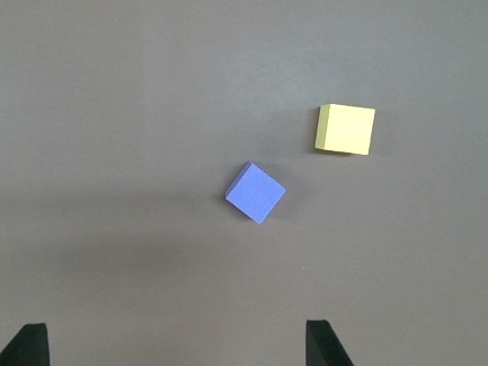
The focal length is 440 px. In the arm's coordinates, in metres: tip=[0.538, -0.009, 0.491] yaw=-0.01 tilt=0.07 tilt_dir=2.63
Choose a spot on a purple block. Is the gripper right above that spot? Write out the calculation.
Purple block: at (255, 191)
Going straight down, the gripper lands at: (215, 182)
Error right in the picture ≈ 0.056 m
Error up in the picture ≈ -0.006 m
Picture right, in the arm's axes = (cos(yaw), sin(yaw)) = (cos(-0.01), sin(-0.01)) = (1.000, -0.010)
Picture up, in the arm's axes = (-sin(yaw), cos(yaw)) = (0.010, 1.000)
Move = error right × picture right + error up × picture up = 0.056 × (1.000, -0.010) + (-0.006) × (0.010, 1.000) = (0.056, -0.007) m
New position = tip + move = (0.538, -0.009) + (0.056, -0.007) = (0.594, -0.016) m
Distance to move = √(0.056² + (-0.007)²) = 0.056 m
Lined up (within 0.02 m)? 0.056 ≥ 0.02, so no
